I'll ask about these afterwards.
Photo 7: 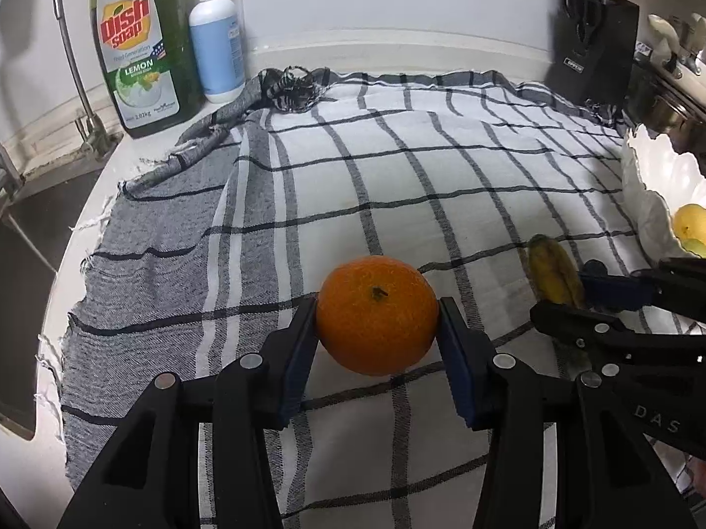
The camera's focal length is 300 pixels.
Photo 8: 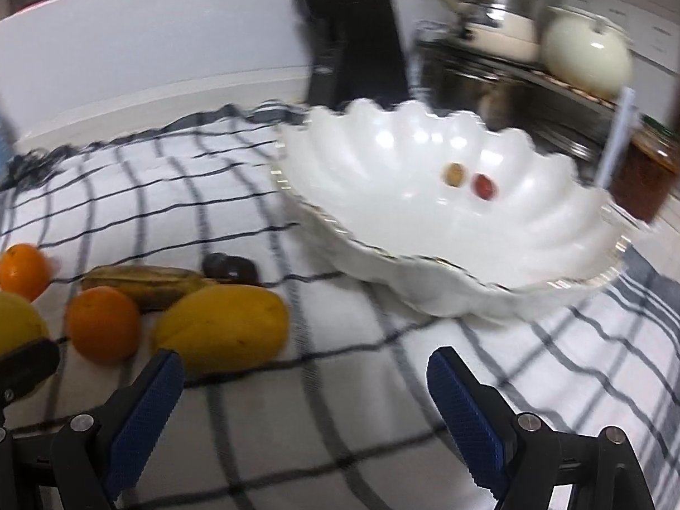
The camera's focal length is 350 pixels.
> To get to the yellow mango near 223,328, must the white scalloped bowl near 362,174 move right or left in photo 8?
left
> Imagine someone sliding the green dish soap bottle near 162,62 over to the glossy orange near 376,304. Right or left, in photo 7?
right
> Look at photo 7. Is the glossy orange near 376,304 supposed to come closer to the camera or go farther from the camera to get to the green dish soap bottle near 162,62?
farther
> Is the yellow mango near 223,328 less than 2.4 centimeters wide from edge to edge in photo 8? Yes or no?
no
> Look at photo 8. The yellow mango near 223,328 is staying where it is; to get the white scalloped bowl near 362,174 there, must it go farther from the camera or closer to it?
closer
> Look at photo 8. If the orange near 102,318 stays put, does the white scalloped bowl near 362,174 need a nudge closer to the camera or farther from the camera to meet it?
closer
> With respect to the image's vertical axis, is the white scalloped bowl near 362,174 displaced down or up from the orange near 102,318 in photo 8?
up
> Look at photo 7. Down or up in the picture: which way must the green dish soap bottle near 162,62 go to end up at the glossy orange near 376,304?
down
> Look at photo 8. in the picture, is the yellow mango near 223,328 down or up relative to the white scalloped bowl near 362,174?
down
